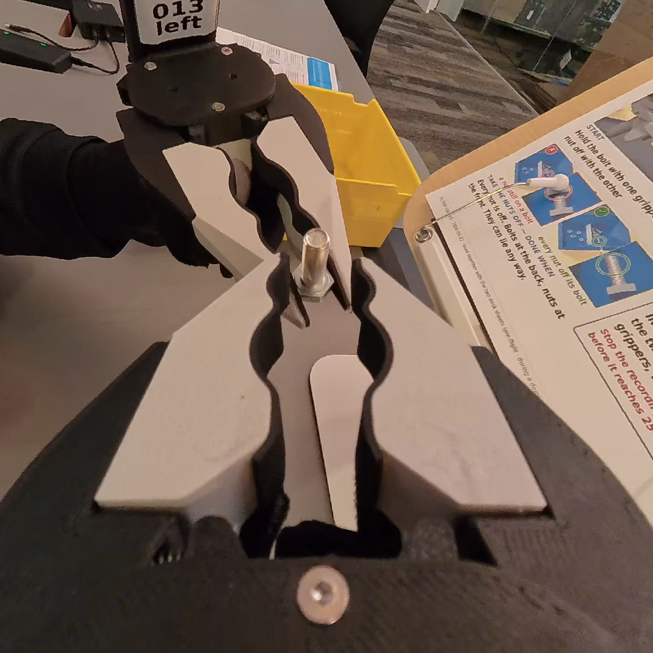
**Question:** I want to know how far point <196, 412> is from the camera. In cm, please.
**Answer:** 7.9 centimeters from the camera.

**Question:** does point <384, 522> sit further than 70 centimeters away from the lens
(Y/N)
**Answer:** N

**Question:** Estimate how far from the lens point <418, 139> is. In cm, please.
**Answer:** Somewhere near 240.2 centimeters.

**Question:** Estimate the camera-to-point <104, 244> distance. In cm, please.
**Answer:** It's 30.5 centimeters away.

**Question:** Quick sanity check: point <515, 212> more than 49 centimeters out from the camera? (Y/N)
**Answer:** N

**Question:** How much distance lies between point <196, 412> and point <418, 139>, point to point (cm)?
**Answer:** Straight line: 263.1 centimeters.

